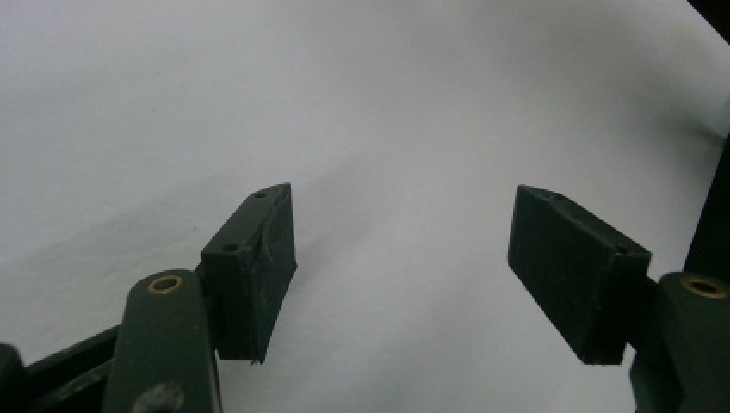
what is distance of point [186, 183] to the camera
14 cm
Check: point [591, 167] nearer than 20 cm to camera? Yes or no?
no
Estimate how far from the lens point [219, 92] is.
15 cm
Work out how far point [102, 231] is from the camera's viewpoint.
12 cm
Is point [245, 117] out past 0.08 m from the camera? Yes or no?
yes
